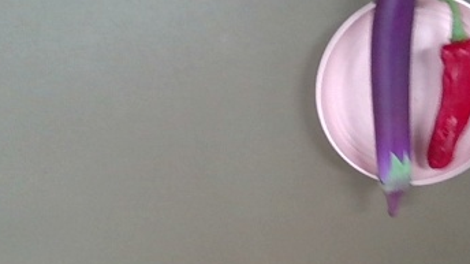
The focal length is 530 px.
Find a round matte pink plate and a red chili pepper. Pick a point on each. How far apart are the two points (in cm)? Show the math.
Round matte pink plate: at (346, 66), depth: about 55.4 cm
Red chili pepper: at (461, 52), depth: about 50.8 cm
Gap across the image: about 10.3 cm
Depth gap = 55.4 - 50.8 = 4.6 cm
Straight-line distance = sqrt(gap across the image^2 + depth gap^2) = sqrt(10.3^2 + 4.6^2) = 11.3 cm
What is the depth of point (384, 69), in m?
0.50
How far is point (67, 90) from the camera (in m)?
0.60
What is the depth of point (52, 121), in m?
0.61
